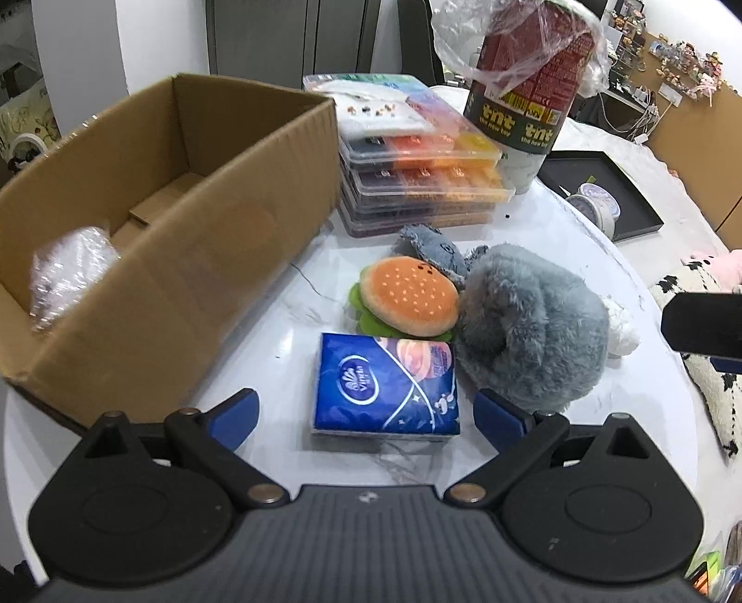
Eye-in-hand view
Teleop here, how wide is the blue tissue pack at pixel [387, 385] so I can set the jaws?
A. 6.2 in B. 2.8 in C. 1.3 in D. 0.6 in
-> B
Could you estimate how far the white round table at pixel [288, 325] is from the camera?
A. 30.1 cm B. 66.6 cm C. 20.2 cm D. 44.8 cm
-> C
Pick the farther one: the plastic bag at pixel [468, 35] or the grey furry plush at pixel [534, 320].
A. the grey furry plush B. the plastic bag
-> B
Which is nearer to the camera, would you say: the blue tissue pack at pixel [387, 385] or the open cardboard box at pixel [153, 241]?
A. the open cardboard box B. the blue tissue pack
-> A
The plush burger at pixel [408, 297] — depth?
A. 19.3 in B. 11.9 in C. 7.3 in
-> C
